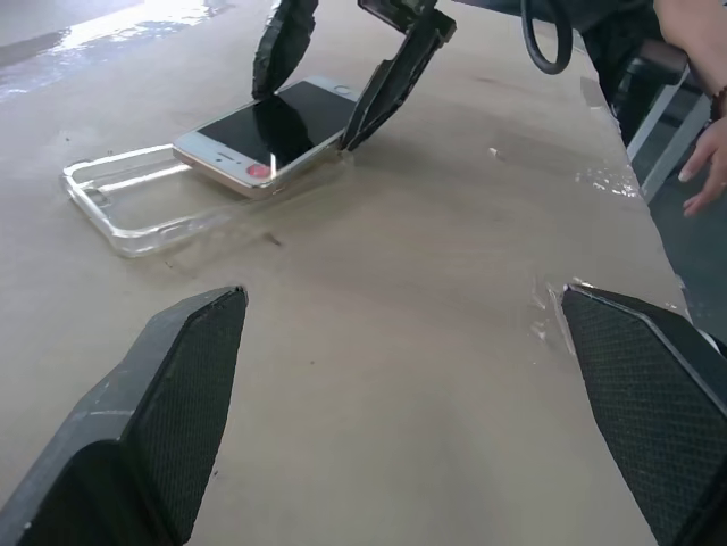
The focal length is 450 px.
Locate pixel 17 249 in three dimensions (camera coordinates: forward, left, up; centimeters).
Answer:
(16.1, 12.7, 0.9)

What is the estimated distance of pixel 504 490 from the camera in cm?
12.1

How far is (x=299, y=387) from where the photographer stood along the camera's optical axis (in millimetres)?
137

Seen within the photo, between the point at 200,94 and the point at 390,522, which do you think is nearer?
the point at 390,522

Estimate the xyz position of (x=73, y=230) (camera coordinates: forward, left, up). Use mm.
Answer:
(172, 113, 17)

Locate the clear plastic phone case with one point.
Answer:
(125, 200)

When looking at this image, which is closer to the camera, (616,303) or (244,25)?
(616,303)

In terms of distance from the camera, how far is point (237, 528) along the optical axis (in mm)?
103

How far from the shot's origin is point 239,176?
200mm

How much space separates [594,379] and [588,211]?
0.177 meters

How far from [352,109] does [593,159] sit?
160mm

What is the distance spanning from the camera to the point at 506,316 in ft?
0.564

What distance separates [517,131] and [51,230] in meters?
0.272

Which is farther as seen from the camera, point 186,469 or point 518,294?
point 518,294

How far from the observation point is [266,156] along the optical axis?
214 mm

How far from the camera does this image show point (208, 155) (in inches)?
8.18

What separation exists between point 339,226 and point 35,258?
0.115 m

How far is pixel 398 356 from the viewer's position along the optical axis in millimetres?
151
